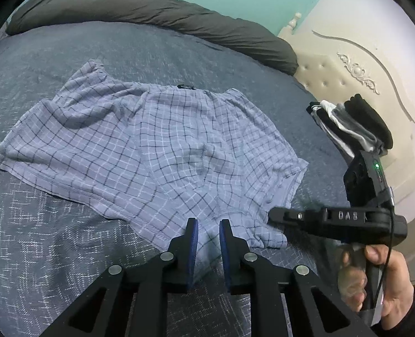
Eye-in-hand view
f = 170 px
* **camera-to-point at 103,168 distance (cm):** 14.0
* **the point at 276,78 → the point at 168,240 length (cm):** 91.9
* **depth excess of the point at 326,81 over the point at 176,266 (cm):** 70.1
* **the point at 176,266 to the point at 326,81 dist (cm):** 120.0
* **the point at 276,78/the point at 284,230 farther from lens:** point at 276,78
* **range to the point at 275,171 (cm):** 26.1
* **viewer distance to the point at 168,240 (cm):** 12.5
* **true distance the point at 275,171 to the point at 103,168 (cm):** 24.1
